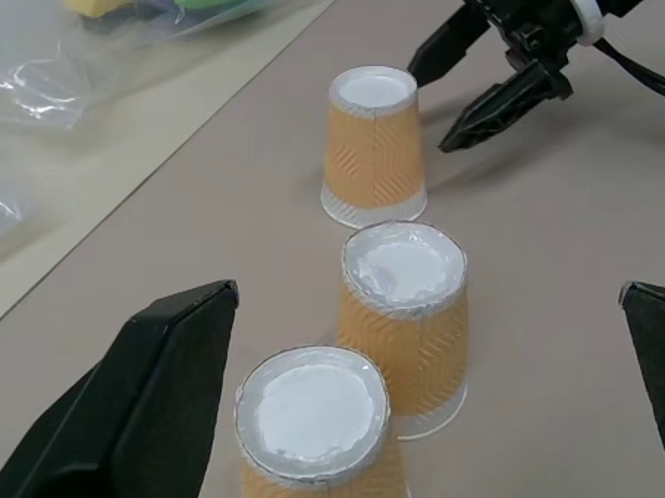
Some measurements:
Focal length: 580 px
The picture puts the surface at 213,250 at a depth of 37 cm.
Of the two, the surface at 493,218 and the surface at 335,55, the one nearest the camera is the surface at 493,218.
A straight line from the surface at 335,55 to the surface at 636,235 would be 32 cm long.
From the lens, the surface at 523,313 is about 31 cm away.
The surface at 493,218 and the surface at 213,250 are 18 cm apart.
The surface at 247,224 sits 38 cm from the camera.
The z-distance from the camera to the surface at 636,235 is 35 cm.
